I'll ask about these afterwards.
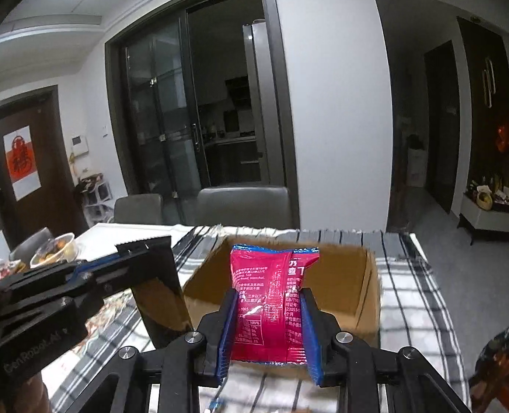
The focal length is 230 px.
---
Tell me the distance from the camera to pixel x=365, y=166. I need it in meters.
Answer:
approx. 1.22 m
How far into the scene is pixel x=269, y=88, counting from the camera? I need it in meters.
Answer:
approx. 1.33 m
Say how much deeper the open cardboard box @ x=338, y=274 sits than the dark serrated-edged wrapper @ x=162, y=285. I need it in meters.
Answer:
approx. 0.18 m
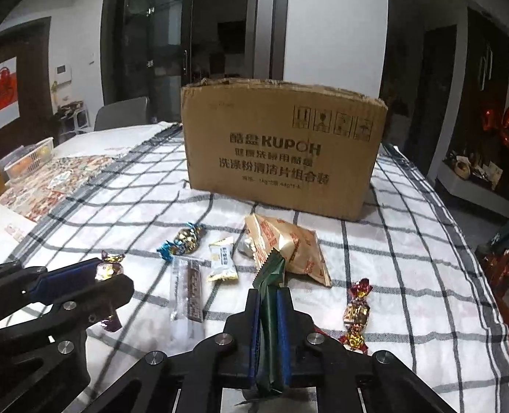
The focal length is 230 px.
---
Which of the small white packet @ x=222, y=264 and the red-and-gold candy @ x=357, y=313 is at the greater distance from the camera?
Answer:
the small white packet
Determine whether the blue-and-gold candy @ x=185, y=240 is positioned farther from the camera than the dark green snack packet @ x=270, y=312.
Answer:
yep
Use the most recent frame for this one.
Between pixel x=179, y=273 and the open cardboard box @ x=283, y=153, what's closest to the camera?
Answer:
pixel x=179, y=273
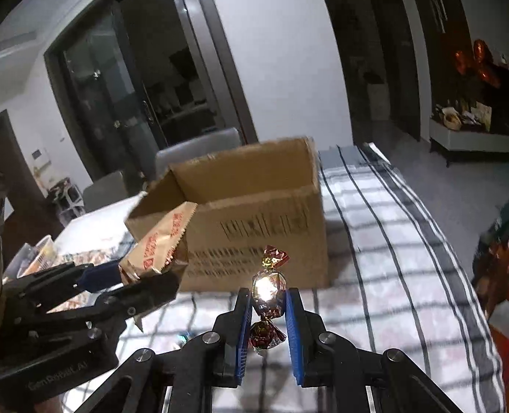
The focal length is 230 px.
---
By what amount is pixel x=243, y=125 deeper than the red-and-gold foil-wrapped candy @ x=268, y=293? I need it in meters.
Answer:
approx. 1.26 m
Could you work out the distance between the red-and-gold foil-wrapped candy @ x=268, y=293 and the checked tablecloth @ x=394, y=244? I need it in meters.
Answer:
approx. 0.26 m
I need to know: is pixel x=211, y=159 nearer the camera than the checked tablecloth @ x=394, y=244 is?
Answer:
nope
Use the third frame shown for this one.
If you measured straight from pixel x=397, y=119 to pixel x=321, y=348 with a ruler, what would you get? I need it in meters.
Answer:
approx. 3.46 m
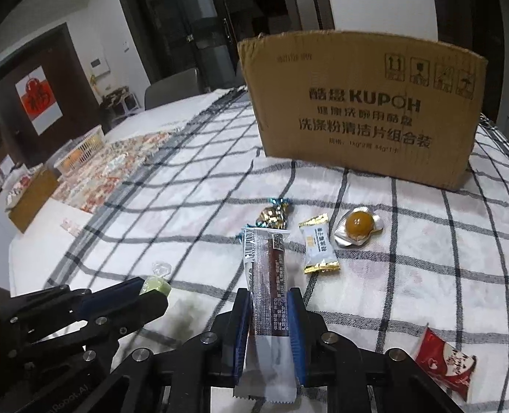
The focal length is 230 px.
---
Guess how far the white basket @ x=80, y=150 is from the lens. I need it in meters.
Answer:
approx. 0.65 m
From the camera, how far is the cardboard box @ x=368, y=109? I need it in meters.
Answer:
approx. 0.17 m
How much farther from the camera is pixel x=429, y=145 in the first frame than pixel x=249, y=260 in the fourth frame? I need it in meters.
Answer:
2.36 m
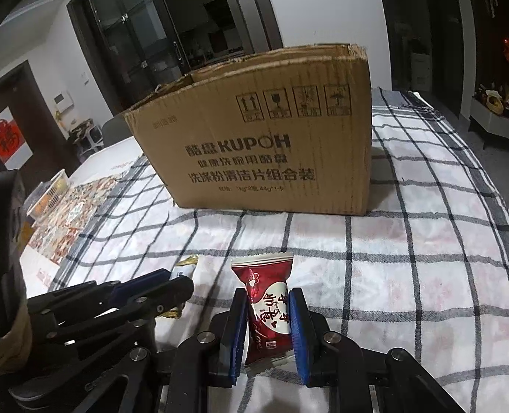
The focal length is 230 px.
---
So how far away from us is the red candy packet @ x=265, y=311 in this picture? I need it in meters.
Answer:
approx. 0.10 m
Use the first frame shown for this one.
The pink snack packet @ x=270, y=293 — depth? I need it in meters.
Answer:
approx. 0.11 m
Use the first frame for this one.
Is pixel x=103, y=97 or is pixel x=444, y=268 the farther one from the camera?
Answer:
pixel x=103, y=97
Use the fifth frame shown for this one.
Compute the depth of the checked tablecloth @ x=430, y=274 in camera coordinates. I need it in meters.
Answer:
approx. 0.14 m
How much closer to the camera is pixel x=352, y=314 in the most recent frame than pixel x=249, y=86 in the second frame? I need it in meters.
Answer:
0.07 m
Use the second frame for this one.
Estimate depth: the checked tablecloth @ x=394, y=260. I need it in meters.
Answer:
approx. 0.21 m
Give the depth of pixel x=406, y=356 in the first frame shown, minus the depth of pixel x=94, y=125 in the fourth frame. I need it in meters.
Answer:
-1.67 m
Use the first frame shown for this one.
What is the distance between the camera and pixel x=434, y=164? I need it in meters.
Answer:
approx. 2.36 m
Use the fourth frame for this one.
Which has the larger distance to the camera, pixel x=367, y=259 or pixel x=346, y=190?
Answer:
pixel x=346, y=190
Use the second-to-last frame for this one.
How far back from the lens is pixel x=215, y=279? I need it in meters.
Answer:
approx. 0.18 m
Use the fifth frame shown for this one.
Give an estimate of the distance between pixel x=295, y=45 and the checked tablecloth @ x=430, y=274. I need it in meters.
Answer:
approx. 1.32 m
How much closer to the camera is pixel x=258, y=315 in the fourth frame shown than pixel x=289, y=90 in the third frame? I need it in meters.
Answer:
1.09 m
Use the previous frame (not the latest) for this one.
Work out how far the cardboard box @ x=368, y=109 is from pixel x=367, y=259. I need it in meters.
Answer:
approx. 0.13 m
